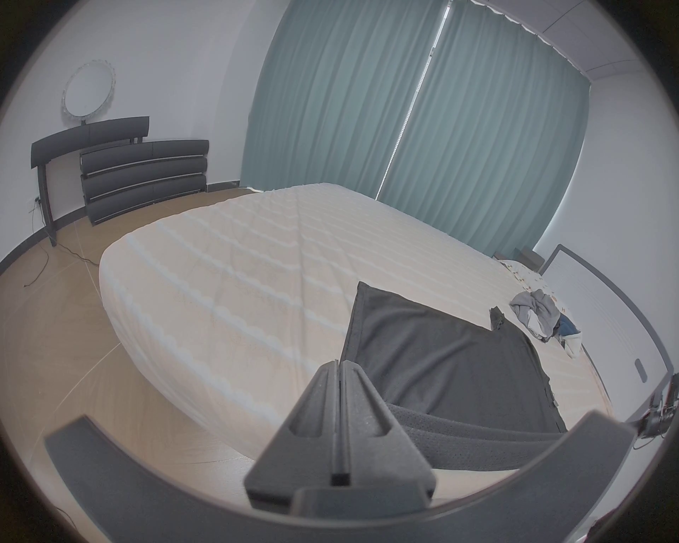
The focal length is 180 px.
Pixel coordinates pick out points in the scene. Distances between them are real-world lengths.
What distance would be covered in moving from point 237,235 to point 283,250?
11.5cm

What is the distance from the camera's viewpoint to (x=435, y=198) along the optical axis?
148.2 cm

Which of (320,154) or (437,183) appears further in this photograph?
(320,154)

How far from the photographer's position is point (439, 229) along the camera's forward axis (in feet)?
5.24

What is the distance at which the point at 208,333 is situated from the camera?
19.6 cm

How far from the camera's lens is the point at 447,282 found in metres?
0.54

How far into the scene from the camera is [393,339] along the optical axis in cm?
28.2

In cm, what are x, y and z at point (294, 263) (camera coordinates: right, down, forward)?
(-9.0, -1.7, 36.3)

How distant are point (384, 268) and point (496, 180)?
1.68m

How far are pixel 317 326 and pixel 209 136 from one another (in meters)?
2.17

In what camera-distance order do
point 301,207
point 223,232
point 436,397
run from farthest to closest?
point 301,207
point 223,232
point 436,397

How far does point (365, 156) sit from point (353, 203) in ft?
2.88

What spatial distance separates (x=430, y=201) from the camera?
4.957 feet

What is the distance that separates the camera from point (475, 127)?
106.1cm

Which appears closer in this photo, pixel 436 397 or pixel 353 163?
pixel 436 397

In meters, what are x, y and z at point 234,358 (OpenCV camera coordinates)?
(-0.122, 0.103, 0.187)

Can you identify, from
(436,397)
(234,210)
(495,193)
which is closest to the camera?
(436,397)

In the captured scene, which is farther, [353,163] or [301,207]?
[353,163]

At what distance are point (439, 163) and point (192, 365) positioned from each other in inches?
74.13

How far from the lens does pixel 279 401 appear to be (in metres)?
0.17

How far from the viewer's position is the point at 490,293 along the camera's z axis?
0.61 m

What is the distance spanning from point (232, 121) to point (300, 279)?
7.206 feet

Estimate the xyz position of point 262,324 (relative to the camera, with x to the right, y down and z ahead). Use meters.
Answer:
(-0.104, 0.072, 0.236)
